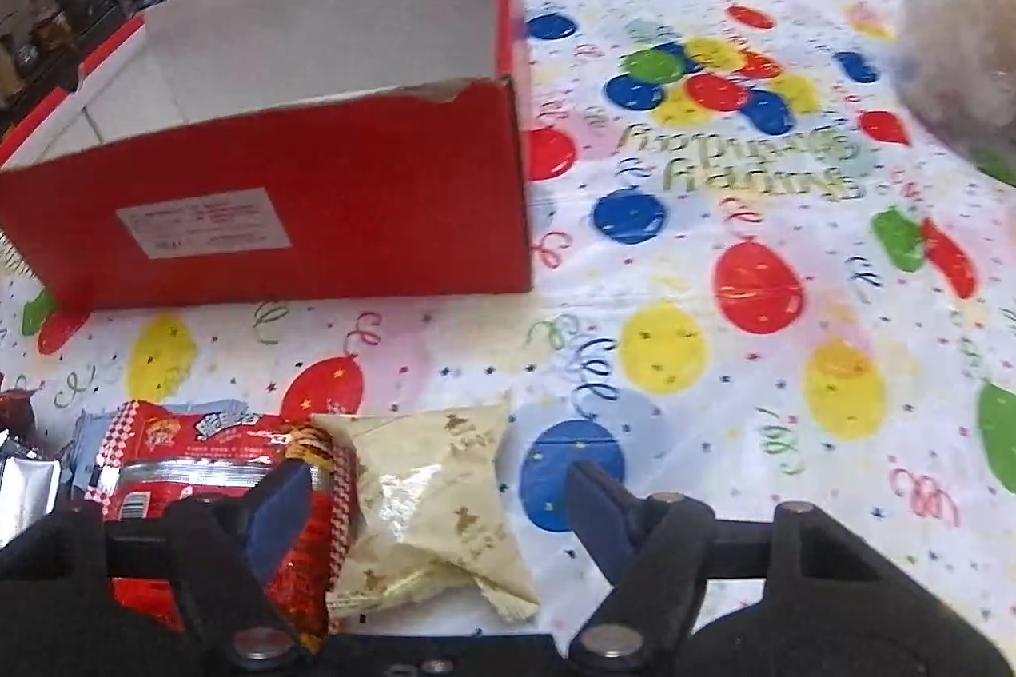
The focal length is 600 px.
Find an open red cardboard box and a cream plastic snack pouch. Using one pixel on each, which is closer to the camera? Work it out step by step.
Open red cardboard box: pixel (291, 204), depth ≈ 23.0 cm
Cream plastic snack pouch: pixel (436, 498), depth ≈ 16.6 cm
Compare the depths: 16.6 < 23.0
Closer: cream plastic snack pouch
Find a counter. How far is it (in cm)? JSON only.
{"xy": [731, 347], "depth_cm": 22.5}
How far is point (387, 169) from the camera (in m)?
0.210
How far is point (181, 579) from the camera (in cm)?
6.9
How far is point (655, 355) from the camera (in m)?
0.231
